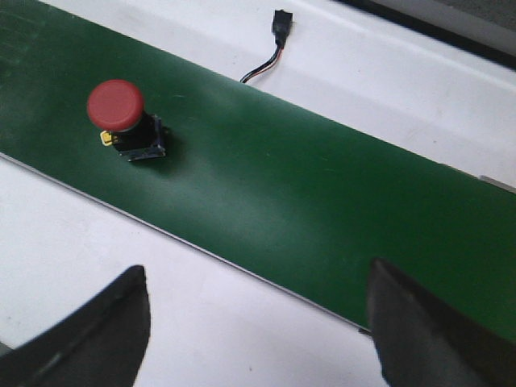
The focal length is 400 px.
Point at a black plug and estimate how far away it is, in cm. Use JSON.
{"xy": [282, 23], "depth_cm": 43.5}
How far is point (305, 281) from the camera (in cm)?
30.8
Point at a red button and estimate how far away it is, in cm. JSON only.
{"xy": [115, 102], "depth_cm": 27.5}
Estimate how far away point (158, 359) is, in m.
0.360
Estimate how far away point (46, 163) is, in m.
0.337
